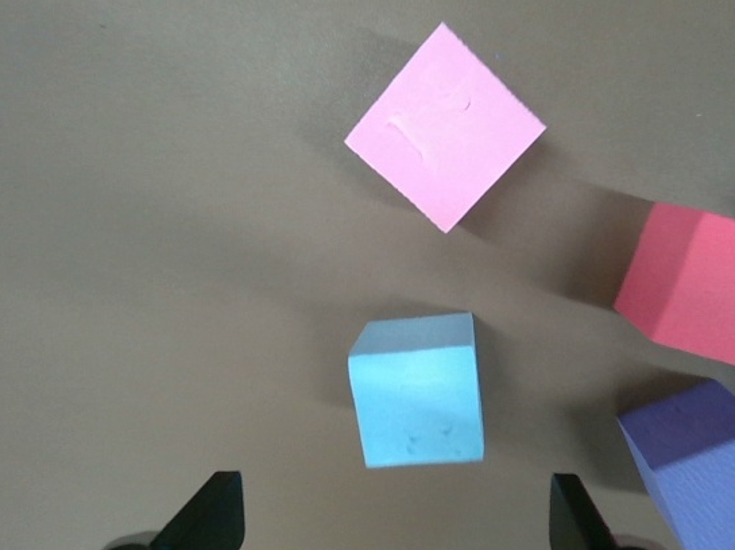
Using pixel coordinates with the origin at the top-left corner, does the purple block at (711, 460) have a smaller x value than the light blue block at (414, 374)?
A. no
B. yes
A
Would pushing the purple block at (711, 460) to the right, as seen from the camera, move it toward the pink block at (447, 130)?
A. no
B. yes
A
